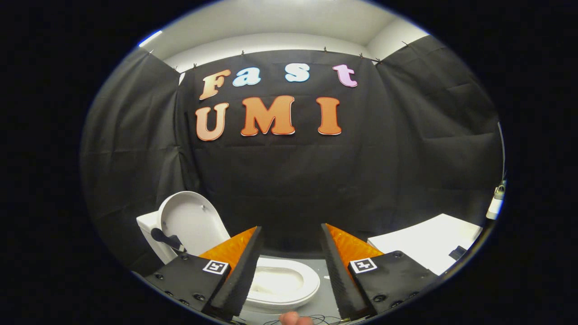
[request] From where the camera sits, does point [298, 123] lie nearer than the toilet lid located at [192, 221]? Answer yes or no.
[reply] No.
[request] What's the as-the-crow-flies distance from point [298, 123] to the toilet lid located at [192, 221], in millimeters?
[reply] 1015 mm.
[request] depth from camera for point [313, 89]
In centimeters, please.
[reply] 105.2 cm.
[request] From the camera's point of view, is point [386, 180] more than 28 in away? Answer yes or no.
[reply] Yes.
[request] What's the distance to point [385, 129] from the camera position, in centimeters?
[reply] 103.0 cm.
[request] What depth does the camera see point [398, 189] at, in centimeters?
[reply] 100.9 cm.
